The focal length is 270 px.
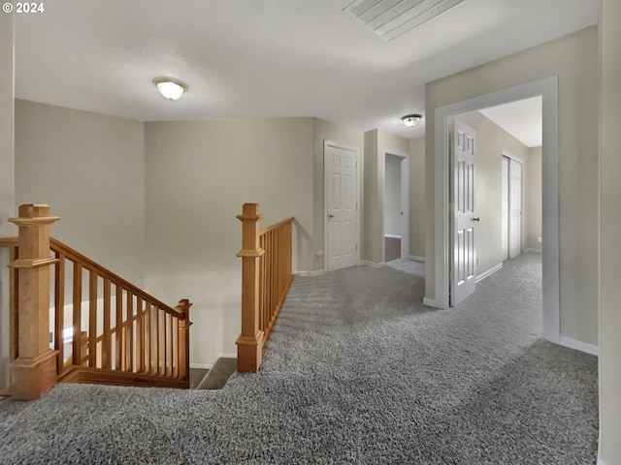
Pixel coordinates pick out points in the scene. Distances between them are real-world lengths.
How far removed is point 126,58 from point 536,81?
10.5 ft

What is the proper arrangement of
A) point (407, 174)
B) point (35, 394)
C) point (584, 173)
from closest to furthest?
1. point (35, 394)
2. point (584, 173)
3. point (407, 174)

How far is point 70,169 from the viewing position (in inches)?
135

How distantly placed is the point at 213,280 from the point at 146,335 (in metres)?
1.26

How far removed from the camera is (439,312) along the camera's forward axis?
96.2 inches

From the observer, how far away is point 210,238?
4066mm

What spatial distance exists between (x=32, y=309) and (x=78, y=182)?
9.59ft

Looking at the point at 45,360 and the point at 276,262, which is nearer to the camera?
the point at 45,360

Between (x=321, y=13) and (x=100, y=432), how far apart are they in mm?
2461

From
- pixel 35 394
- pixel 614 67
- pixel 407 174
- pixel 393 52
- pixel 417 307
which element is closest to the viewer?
pixel 614 67

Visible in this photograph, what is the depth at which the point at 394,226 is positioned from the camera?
27.1 feet

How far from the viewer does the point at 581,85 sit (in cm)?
178

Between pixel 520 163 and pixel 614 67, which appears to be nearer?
pixel 614 67

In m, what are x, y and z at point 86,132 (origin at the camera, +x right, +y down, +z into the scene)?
(-2.90, -1.30, 3.52)

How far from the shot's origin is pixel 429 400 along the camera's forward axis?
4.29 feet

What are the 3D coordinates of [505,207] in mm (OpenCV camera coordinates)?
(3529, -449, 4914)

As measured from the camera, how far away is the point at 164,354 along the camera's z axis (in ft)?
8.24

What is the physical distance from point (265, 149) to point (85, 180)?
2378 mm

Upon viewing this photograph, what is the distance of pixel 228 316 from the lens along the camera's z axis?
3998mm

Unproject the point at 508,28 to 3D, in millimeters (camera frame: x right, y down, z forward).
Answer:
(1322, -1361, 1805)

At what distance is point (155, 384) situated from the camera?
7.19ft

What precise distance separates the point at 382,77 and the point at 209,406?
2.86 m

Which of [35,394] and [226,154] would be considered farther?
[226,154]
